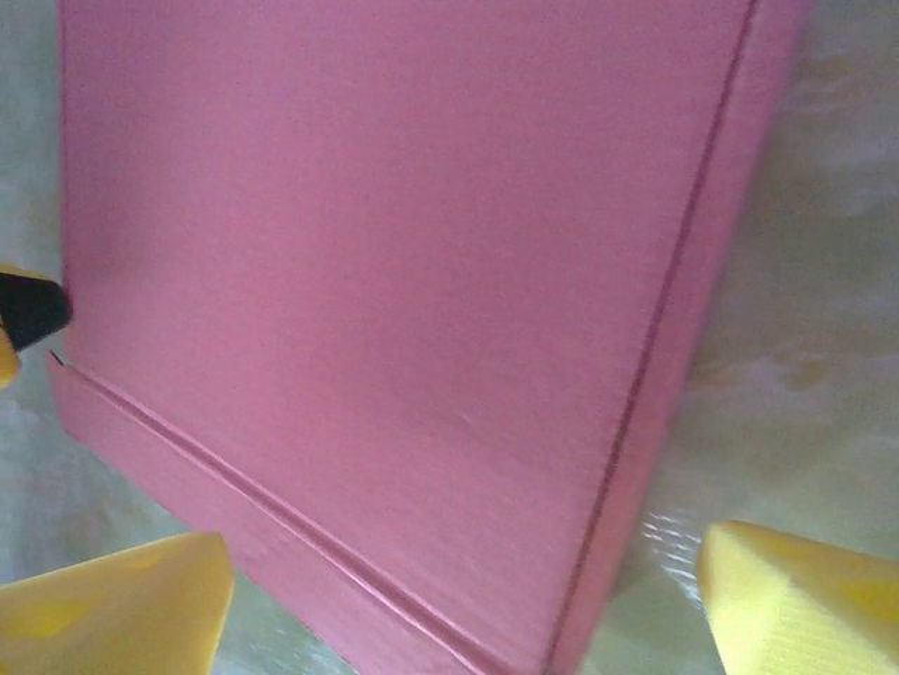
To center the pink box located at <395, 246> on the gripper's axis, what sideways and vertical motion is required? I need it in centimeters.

It's 1.6 centimeters left and 3.7 centimeters up.

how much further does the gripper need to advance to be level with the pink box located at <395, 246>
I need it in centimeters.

Something like 6.0 centimeters.

